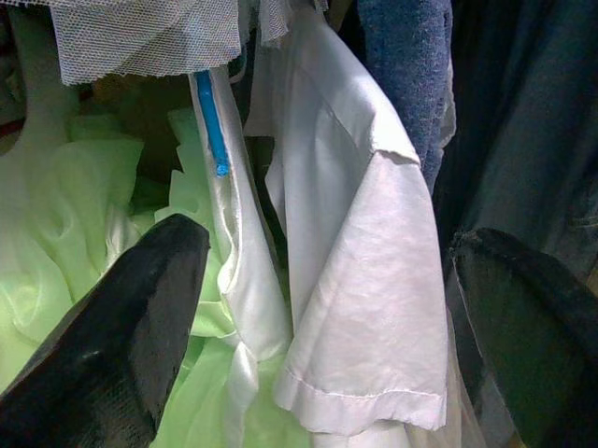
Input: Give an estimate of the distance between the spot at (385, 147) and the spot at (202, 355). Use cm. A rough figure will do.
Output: 23 cm
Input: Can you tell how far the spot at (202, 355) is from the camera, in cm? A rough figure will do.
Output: 31 cm
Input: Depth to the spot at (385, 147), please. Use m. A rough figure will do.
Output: 0.17 m
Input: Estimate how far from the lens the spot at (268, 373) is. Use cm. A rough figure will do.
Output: 27 cm
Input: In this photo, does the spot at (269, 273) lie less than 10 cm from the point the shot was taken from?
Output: no
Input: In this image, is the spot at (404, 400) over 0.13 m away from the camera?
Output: yes
